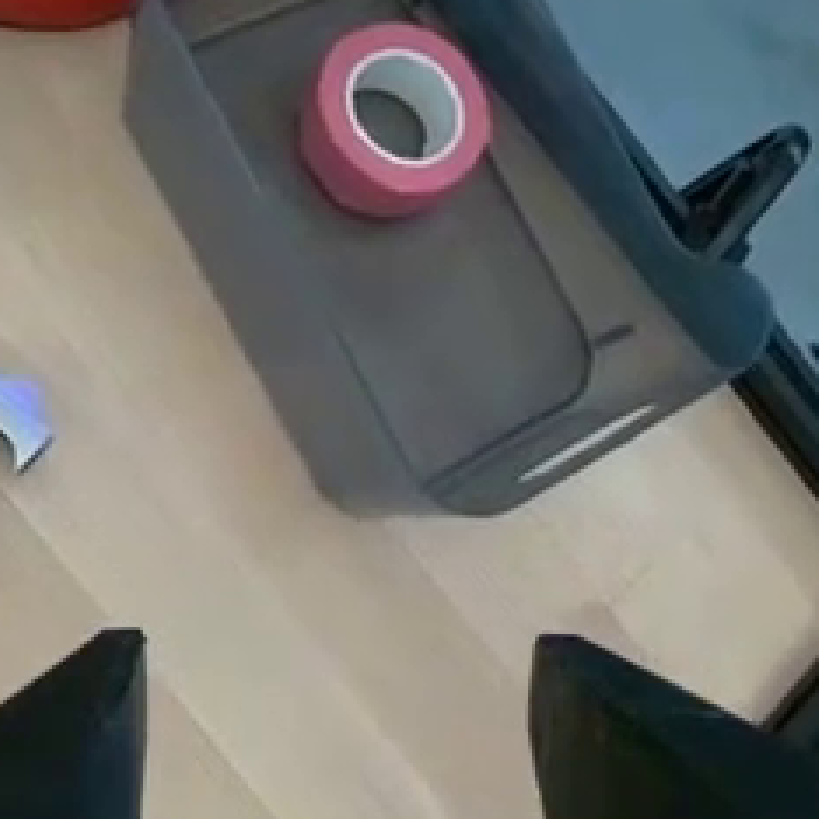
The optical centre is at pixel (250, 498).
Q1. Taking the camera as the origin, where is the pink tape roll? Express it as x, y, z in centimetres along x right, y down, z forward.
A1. 5.1, -14.8, 39.1

